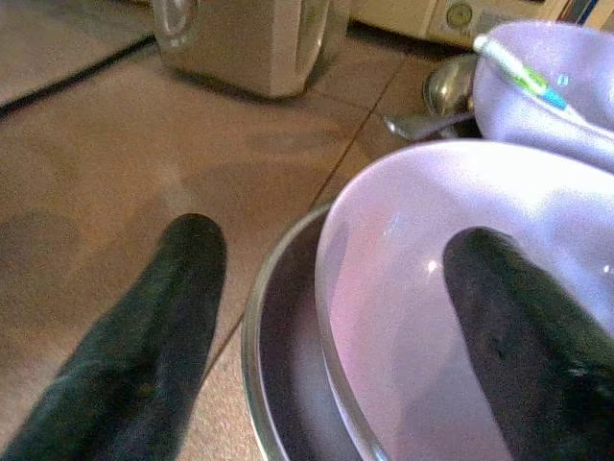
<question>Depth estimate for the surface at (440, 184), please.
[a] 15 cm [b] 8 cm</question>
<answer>[a]</answer>
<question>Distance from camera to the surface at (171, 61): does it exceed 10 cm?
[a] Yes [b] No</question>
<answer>[a]</answer>
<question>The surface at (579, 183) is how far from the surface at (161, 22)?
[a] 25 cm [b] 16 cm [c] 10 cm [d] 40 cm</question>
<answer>[a]</answer>
